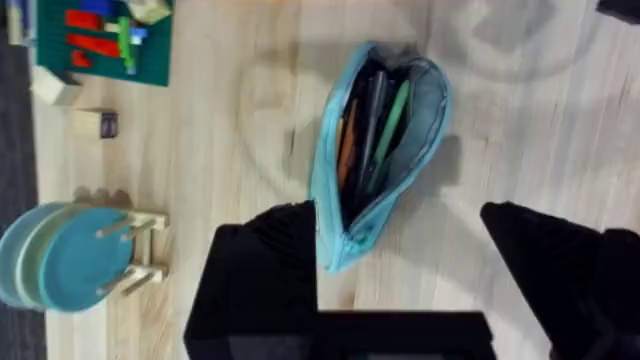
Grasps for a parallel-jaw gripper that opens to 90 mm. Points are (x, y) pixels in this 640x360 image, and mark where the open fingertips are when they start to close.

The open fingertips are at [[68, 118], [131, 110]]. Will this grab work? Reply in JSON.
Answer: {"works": true}

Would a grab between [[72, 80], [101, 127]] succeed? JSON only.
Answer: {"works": false, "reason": "finger_hits_object"}

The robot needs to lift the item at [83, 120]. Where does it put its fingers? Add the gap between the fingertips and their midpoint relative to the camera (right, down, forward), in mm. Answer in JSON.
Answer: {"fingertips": [[93, 153], [100, 88]], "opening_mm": 76, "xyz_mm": [-255, -72, 422]}

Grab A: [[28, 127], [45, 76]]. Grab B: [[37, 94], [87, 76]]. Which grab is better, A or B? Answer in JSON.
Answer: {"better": "B", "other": "finger_hits_object"}

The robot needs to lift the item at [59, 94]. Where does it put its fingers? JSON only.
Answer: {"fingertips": [[45, 111], [76, 58]]}

